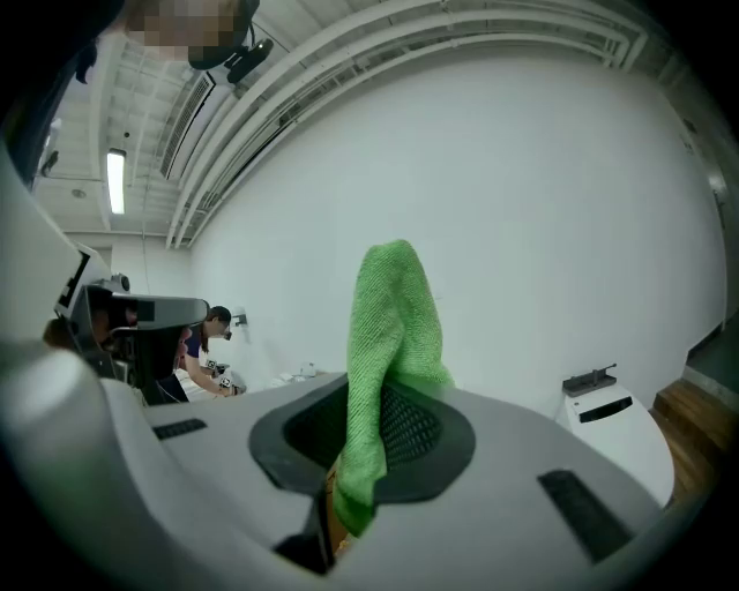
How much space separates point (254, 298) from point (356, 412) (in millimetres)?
1687

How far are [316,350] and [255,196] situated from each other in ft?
5.141

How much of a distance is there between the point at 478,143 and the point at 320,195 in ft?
3.194

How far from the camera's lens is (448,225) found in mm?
726

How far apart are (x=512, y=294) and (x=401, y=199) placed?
68.6 centimetres

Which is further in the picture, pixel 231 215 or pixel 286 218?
pixel 231 215

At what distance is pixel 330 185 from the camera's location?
3.334 feet

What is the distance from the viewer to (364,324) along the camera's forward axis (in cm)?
9.6

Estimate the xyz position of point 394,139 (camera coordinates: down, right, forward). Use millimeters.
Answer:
(-882, 146, 818)

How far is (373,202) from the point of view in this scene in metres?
0.890

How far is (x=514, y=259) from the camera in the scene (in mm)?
604

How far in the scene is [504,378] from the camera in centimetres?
62.2

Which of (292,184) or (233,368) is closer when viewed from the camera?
(292,184)

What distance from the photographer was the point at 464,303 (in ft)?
2.317

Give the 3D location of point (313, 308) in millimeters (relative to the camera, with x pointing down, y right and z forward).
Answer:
(117, -362, 1098)

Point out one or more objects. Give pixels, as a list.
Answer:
- green cloth (390, 346)

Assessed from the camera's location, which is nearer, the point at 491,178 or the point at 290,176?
the point at 491,178

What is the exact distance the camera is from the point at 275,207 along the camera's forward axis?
4.174 ft
